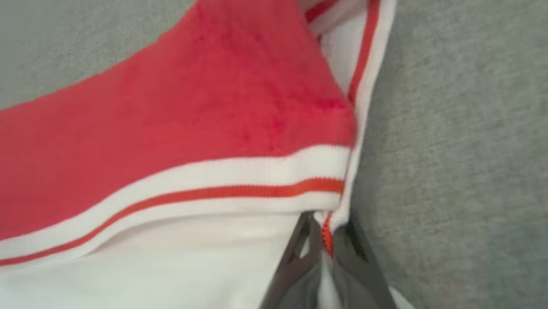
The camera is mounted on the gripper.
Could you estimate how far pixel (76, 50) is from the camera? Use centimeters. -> 18.2 centimeters.
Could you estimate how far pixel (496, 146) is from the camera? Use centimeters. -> 8.1 centimeters.
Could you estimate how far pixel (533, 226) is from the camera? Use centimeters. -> 7.3 centimeters.
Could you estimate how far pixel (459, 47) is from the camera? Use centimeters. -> 9.1 centimeters.
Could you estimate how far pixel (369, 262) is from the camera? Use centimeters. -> 7.5 centimeters.
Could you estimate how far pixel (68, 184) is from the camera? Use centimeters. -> 15.4 centimeters.
